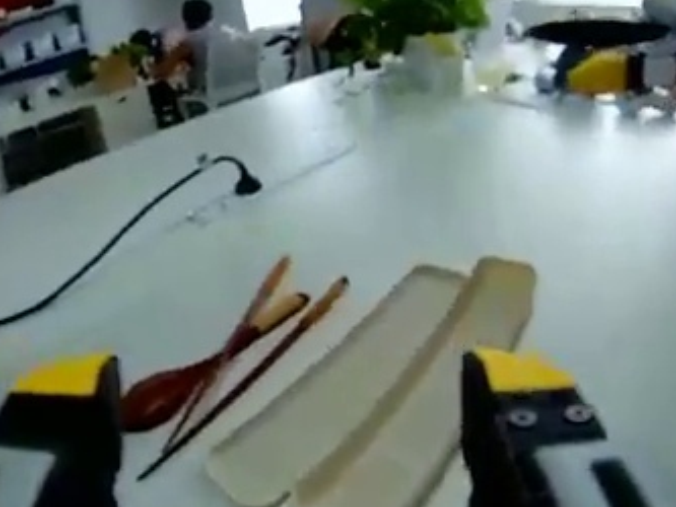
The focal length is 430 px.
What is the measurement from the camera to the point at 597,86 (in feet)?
0.822

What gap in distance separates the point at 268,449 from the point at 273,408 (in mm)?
32

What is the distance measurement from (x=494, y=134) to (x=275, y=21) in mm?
3664

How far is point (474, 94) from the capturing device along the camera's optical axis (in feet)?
2.805

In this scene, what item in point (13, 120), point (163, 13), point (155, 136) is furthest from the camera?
point (163, 13)

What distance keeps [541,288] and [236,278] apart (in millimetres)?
273

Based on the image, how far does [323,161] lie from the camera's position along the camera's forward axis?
63.8 cm

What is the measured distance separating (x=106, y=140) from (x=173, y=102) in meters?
0.623

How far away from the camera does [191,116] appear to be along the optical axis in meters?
2.598

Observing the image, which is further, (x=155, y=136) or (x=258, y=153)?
(x=155, y=136)

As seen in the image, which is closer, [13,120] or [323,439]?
[323,439]

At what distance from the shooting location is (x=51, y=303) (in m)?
0.387

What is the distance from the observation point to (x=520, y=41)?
1490 mm

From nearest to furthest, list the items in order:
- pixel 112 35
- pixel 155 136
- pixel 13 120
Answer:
pixel 155 136
pixel 13 120
pixel 112 35

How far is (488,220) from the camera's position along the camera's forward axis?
1.380 feet

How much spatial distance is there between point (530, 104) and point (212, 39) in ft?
7.133

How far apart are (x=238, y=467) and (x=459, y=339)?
169 millimetres

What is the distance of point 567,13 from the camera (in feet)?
6.027

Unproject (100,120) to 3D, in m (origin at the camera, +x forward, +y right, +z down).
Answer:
(2.359, -1.548, -0.819)

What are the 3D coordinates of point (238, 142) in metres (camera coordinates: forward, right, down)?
(0.795, -0.194, -0.214)

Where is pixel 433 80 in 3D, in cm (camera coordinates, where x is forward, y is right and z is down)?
(92.3, 23.2, -39.8)

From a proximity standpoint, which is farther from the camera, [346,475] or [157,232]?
[157,232]

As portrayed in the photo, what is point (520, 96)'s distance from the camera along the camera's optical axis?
0.790 meters
